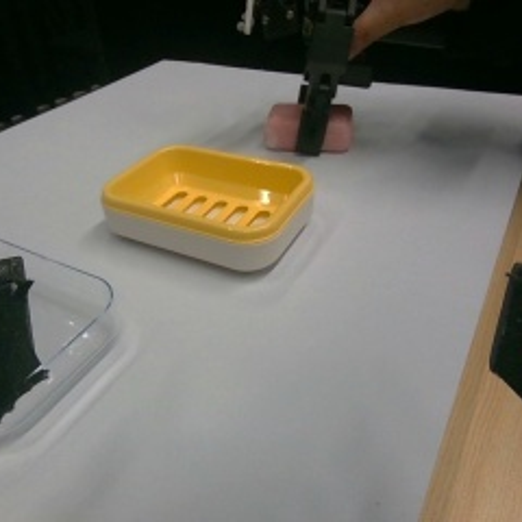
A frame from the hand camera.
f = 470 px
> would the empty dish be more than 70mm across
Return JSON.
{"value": true}
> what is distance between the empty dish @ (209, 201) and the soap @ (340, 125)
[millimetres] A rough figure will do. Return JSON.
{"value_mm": 148}
